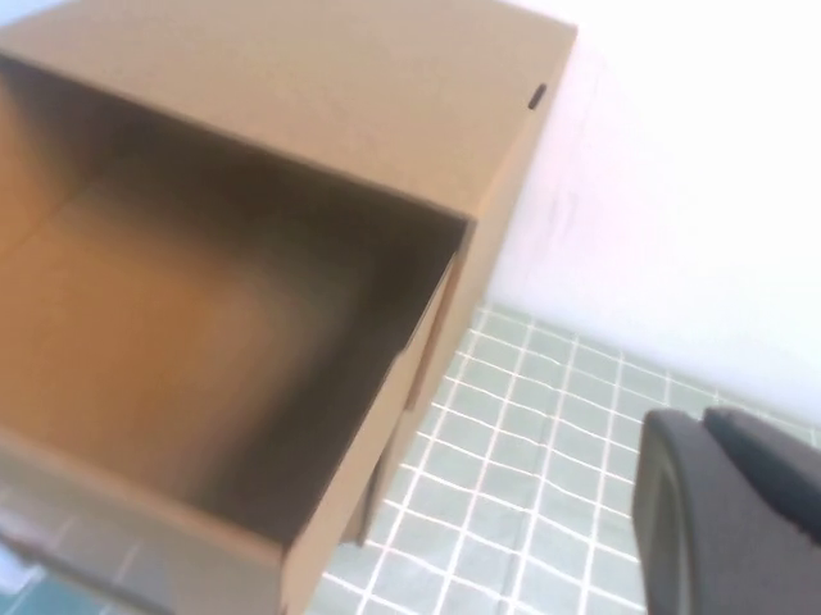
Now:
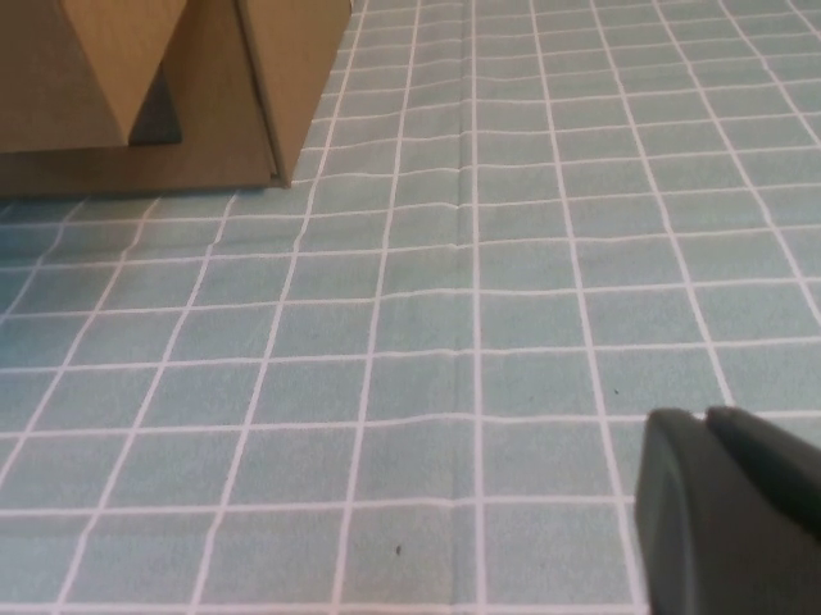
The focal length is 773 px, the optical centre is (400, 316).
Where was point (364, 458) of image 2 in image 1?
out of view
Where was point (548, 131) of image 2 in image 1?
[582, 582]
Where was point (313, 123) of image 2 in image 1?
[402, 469]
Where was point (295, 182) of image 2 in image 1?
[368, 543]
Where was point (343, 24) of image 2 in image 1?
[459, 350]
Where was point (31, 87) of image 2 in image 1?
out of view
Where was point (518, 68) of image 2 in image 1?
[582, 482]
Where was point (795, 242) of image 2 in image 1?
out of view
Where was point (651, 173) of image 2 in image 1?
out of view
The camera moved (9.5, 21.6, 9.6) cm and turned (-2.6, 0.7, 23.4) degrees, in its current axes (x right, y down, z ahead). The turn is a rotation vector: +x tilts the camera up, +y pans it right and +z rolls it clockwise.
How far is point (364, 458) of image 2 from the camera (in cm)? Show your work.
Same point in image 1: out of view, so can't triangulate
Depth by eye ≈ 29.7 cm
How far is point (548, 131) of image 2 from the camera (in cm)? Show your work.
Same point in image 1: (582, 582)
Lens distortion: small
Corrected for the turn = (582, 582) rotated by (2.6, -0.7, -23.4) degrees = (652, 453)
Disparity in y = 453 − 131 = 322 px
Pixels from centre = 453 − 316 = 137 px
Depth = (focal length × move down − pixels from centre × move ahead) / disparity = (773 × 21.6 − 137 × 9.6) / 322 = (16696.8 − 1315.2) / 322 = 15381.6 / 322 = 47.8 cm
